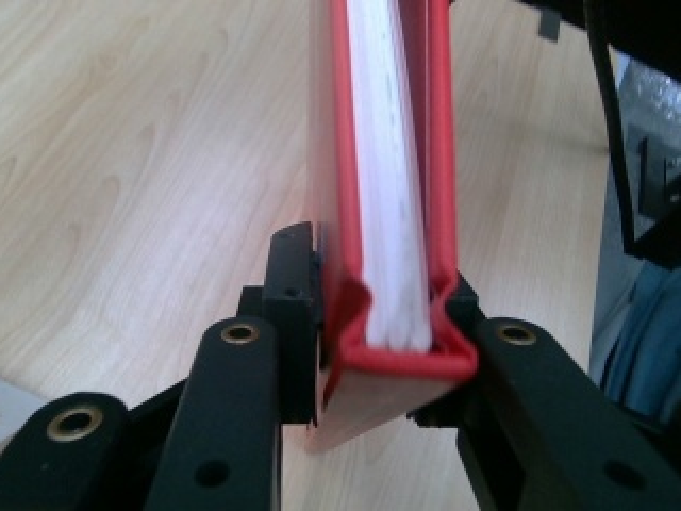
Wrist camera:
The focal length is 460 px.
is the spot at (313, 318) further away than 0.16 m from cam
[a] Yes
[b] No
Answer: b
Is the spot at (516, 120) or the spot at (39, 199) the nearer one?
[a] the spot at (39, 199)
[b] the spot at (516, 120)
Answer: a
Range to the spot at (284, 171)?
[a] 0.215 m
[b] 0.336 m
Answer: b
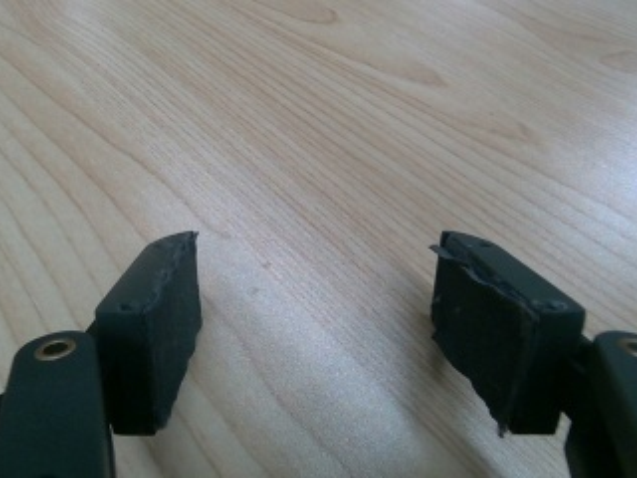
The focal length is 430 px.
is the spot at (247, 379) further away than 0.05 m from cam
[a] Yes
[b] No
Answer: a
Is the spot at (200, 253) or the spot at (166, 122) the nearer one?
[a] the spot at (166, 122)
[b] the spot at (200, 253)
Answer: b
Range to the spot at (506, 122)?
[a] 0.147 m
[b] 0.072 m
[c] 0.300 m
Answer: a
